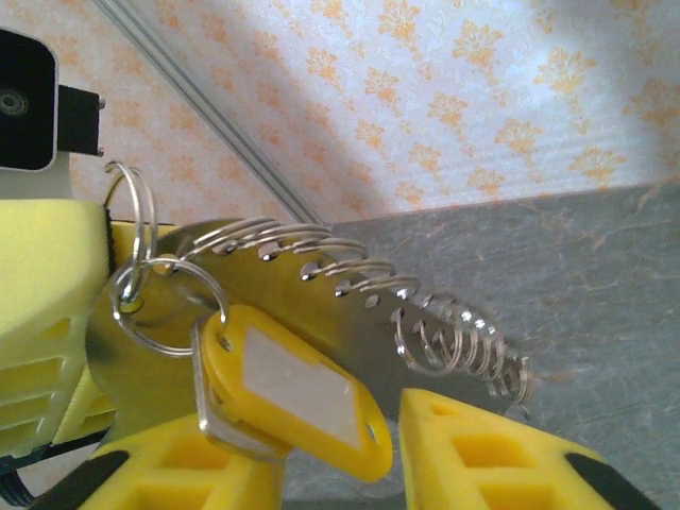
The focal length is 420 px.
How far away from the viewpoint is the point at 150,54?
27.74 inches

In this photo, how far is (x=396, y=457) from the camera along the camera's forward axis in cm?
42.7

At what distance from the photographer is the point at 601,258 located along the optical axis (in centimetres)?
43.9

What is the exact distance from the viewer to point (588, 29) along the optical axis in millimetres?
386

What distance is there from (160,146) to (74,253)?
0.74 meters

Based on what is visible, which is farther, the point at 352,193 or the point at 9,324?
the point at 352,193

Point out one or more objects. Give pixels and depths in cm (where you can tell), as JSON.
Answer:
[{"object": "small ring", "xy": [163, 350]}, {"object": "metal plate", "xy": [351, 320], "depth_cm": 8.9}, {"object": "key", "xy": [288, 396], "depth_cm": 6.9}]

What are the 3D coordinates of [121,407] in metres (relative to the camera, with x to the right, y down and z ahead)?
(-0.045, 0.032, 0.084)

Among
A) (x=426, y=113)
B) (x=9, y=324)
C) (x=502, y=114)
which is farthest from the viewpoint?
(x=426, y=113)

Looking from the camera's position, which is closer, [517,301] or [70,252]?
[70,252]

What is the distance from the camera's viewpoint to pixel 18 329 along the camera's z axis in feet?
0.20

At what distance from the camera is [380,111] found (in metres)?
0.59

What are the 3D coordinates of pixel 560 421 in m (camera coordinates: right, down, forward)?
(0.188, 0.147, 0.357)

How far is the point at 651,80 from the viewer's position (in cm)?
39.2

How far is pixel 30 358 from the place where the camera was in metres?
0.07

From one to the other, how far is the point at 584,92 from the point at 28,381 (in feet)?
1.67

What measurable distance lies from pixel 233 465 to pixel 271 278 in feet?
0.11

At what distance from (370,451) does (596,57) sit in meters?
0.46
